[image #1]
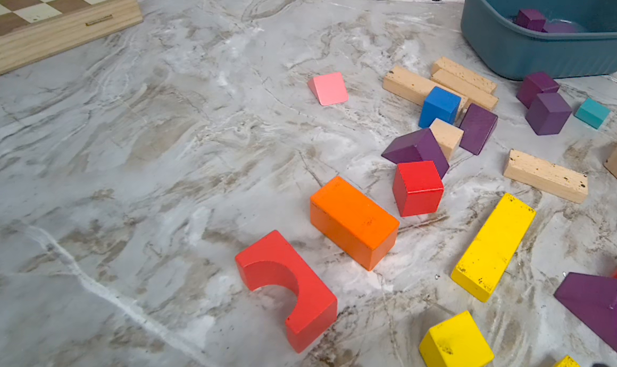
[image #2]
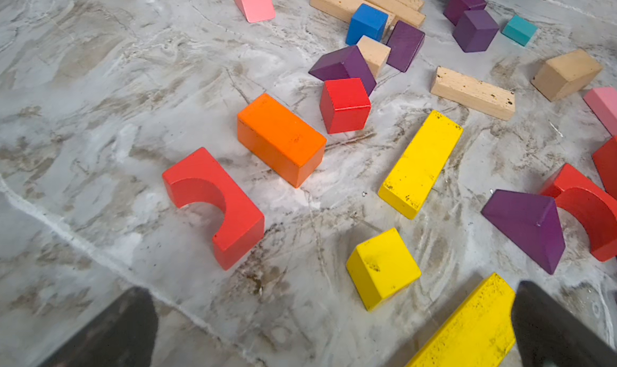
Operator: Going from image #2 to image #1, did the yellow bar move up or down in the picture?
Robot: Down.
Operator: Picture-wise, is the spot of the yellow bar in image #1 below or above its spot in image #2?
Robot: Below.
